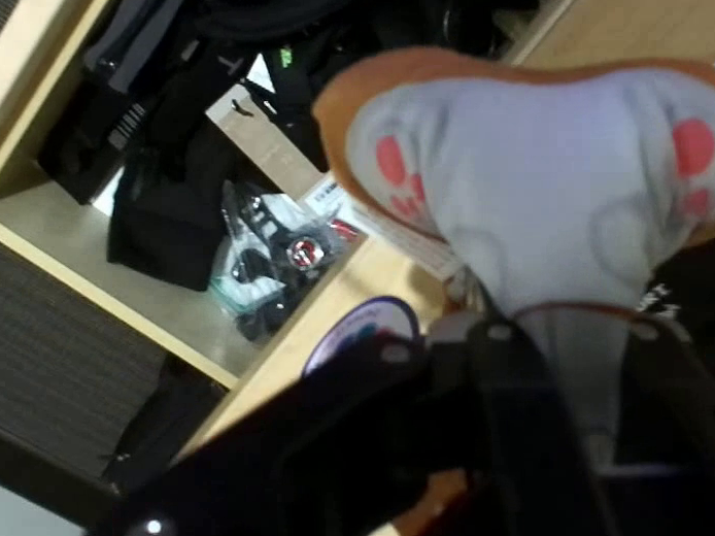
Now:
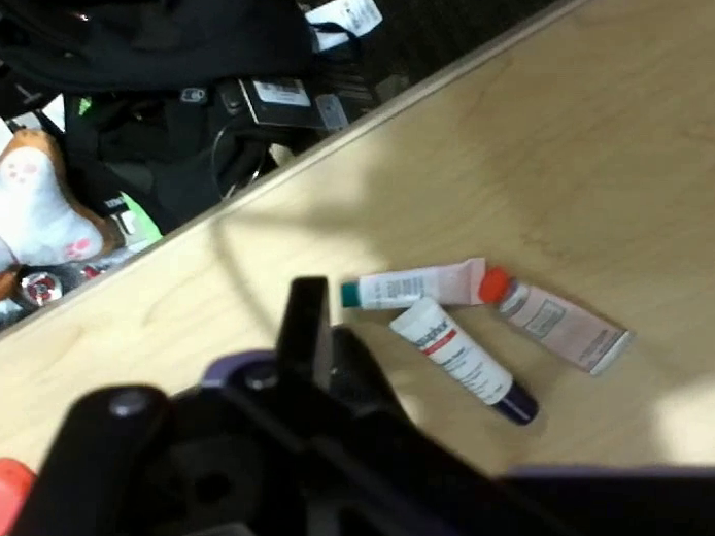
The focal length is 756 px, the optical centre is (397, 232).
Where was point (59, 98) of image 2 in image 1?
[259, 58]
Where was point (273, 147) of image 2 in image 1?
[496, 15]
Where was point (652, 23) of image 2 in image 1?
out of view
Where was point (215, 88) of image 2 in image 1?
out of view
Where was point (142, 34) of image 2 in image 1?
out of view
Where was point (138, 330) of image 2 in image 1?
hidden
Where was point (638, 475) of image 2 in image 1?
on the gripper
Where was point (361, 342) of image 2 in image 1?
hidden
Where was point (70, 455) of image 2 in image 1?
on the gripper
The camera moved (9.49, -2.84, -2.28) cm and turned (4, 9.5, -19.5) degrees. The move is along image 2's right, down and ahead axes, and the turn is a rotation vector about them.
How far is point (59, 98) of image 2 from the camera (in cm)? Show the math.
Match in image 1: (259, 58)
Lens distortion: small
Without the rotation = (259, 58) rotated by (-4, -9.5, 19.5) degrees = (190, 48)
Disparity in x = 190 - 59 = 131 px
Pixels from centre = 190 - 397 = -207 px
Depth = (focal length * move right - pixels from centre * move ahead) / disparity = (756 * 9.49 - (-207) * (-2.28)) / 131 = (7174.44 - 471.96) / 131 = 6702.48 / 131 = 51.2 cm
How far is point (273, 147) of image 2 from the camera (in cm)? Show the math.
Match in image 1: (496, 15)
Lens distortion: small
Without the rotation = (496, 15) rotated by (-4, -9.5, 19.5) degrees = (428, 96)
Disparity in x = 428 - 273 = 155 px
Pixels from centre = 428 - 397 = 31 px
Depth = (focal length * move right - pixels from centre * move ahead) / disparity = (756 * 9.49 - 31 * (-2.28)) / 155 = (7174.44 - (-70.68)) / 155 = 7245.12 / 155 = 46.7 cm
